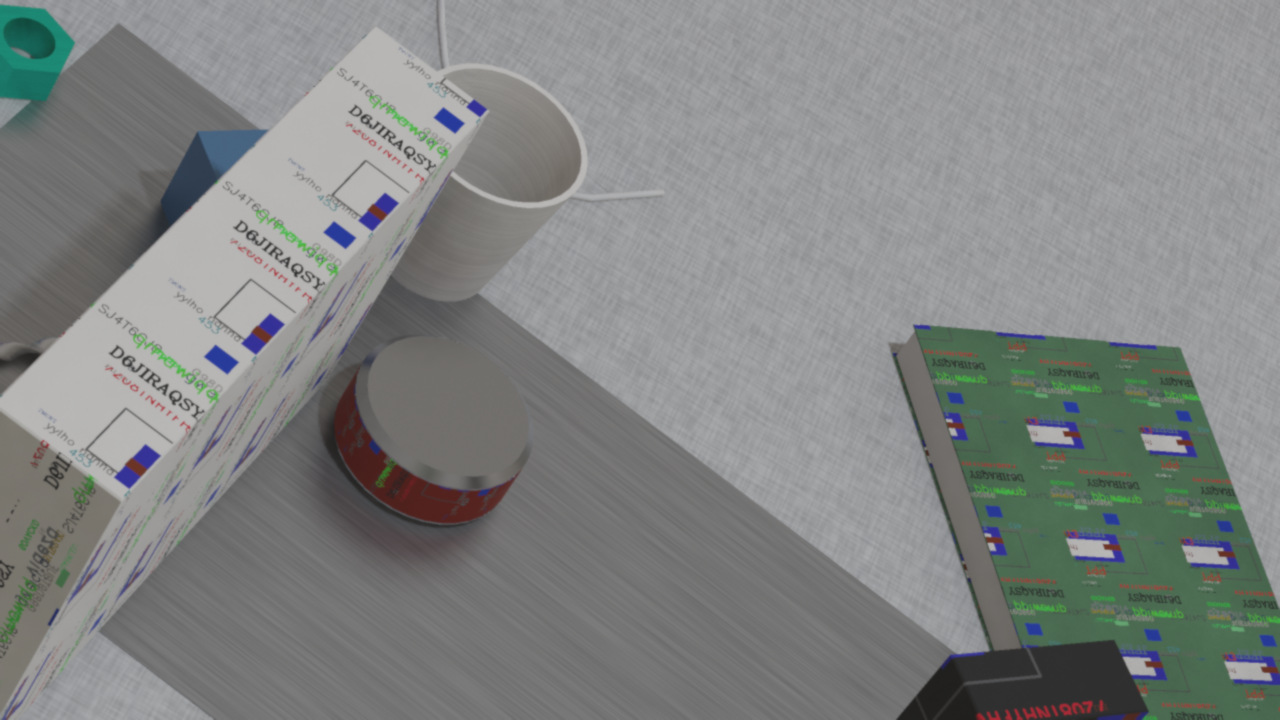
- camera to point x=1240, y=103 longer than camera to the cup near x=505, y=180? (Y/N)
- Y
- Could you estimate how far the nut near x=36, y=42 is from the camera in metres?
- About 1.93 metres from the camera.
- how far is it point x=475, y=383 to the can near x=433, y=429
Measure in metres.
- Close to 0.04 metres.
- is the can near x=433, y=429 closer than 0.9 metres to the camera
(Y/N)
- N
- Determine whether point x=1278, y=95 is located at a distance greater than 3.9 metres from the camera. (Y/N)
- N
